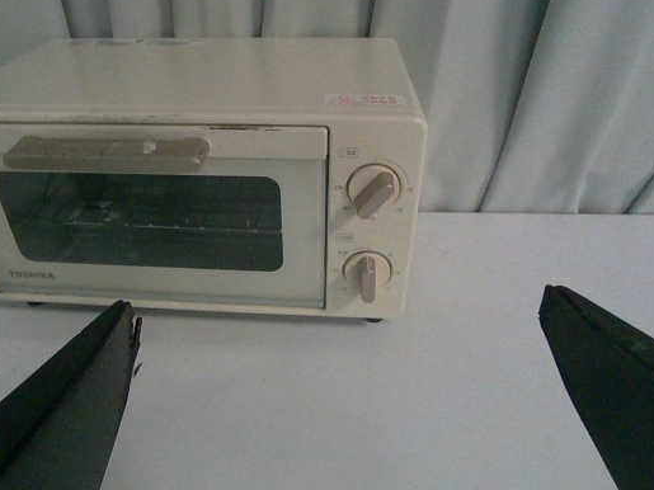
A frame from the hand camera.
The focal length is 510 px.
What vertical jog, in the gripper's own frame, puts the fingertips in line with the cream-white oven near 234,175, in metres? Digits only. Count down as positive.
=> 0.101
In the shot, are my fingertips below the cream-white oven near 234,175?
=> yes
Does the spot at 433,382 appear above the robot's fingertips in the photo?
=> no
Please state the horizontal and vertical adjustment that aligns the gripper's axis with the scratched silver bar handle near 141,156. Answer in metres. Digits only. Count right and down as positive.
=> -0.095, 0.074
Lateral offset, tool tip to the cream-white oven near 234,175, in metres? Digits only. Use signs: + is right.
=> -0.038
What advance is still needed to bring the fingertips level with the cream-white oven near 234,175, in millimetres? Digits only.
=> 241
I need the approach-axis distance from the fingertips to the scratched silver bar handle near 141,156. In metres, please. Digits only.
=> 0.217
